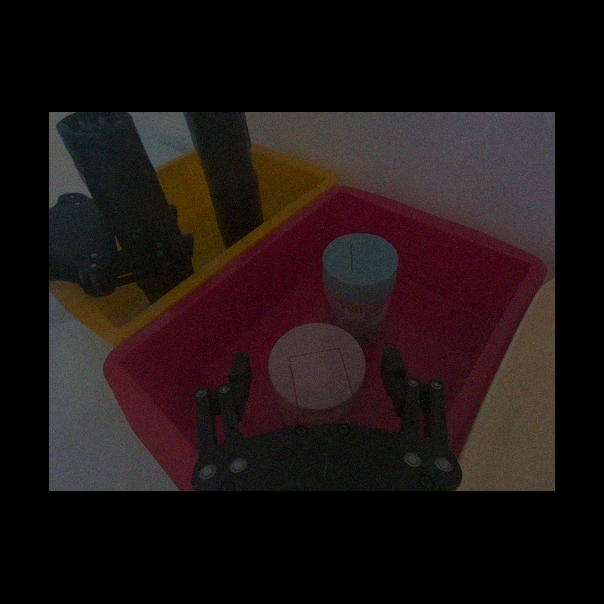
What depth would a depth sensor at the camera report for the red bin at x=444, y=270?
Approximately 25.7 centimetres
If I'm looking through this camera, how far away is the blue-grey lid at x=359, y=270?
Approximately 19.4 centimetres
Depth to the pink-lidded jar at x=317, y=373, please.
Approximately 15.2 centimetres
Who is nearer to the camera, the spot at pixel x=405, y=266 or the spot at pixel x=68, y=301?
The spot at pixel x=68, y=301
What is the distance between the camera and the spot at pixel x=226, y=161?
Approximately 24.4 centimetres
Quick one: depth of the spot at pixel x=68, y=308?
Approximately 20.9 centimetres
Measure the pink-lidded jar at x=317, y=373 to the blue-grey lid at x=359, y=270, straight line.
Approximately 7.5 centimetres
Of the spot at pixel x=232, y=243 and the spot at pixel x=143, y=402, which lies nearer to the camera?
The spot at pixel x=143, y=402
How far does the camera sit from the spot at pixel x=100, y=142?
Approximately 17.1 centimetres
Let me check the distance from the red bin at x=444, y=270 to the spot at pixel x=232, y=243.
Approximately 19.7 centimetres
